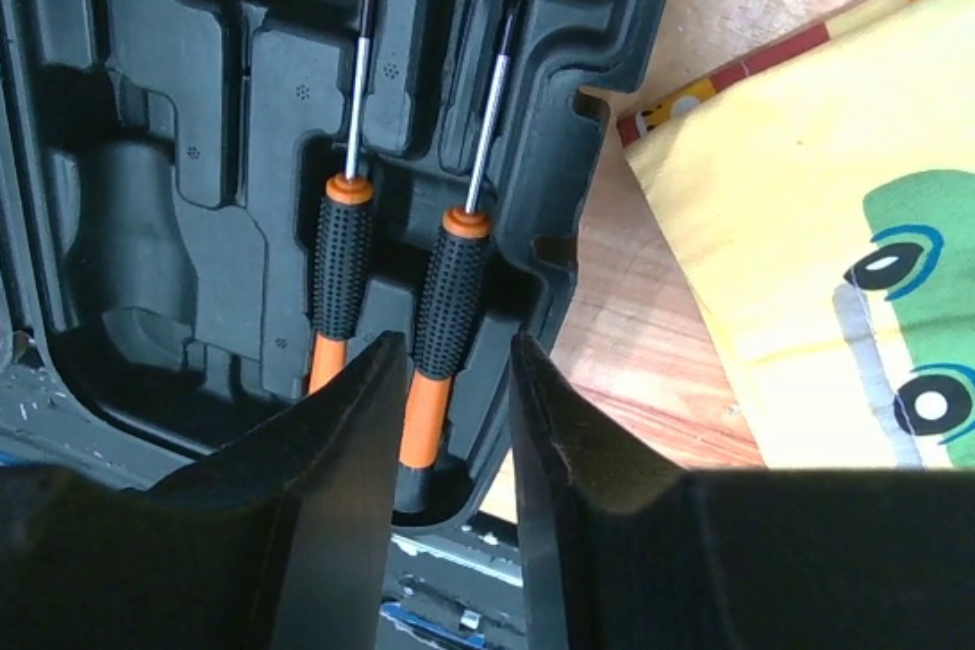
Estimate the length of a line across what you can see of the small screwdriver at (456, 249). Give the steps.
True size ≈ 1.3 cm
Opposite edges: (435, 245), (486, 256)
Size in the image = sqrt((486 - 435)^2 + (256 - 245)^2) = 52 px
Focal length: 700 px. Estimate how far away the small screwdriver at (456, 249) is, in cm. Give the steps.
Distance from the camera = focal length * true size / size in the image = 700 * 1.3 / 52 = 17.5 cm
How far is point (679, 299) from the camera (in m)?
0.185
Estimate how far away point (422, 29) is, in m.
0.141
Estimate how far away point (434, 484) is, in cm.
20.0
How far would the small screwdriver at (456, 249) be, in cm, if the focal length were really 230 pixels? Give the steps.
Distance from the camera = focal length * true size / size in the image = 230 * 1.3 / 52 = 5.8 cm
